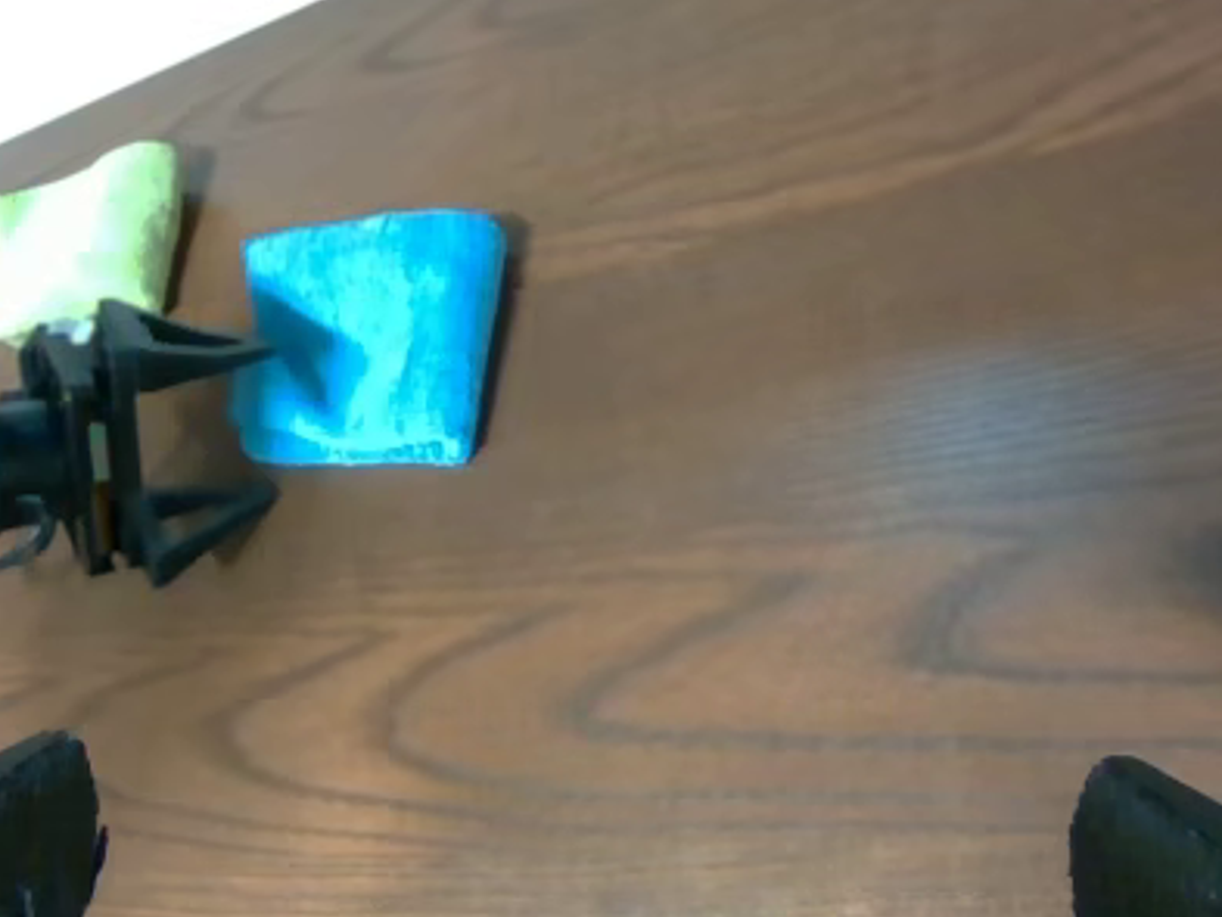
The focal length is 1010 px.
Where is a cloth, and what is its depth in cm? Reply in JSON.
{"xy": [377, 287], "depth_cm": 51.8}
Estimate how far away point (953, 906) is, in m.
0.322
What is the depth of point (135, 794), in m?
0.493
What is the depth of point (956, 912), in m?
0.321
